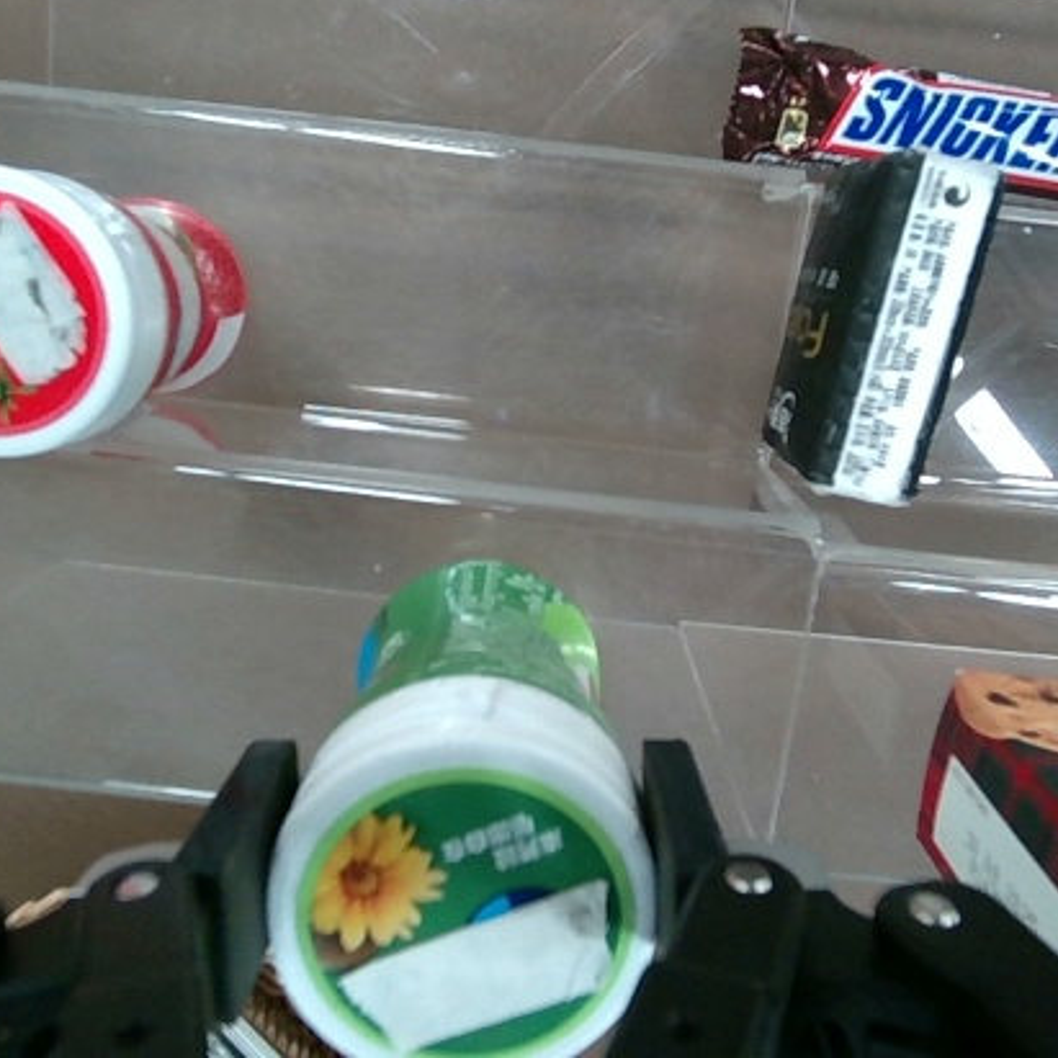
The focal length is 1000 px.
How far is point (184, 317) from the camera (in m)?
0.220
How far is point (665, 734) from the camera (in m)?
0.223
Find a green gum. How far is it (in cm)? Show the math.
Location: (464, 855)
Edge pixels: (289, 809), (637, 809)
Span in pixels = 637 - 289 = 348 px
Physical span: about 4.6 cm
Depth = focal length * physical span / span in pixels = 1000 * 4.6 / 348 = 13.2 cm
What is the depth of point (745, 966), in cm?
8.9
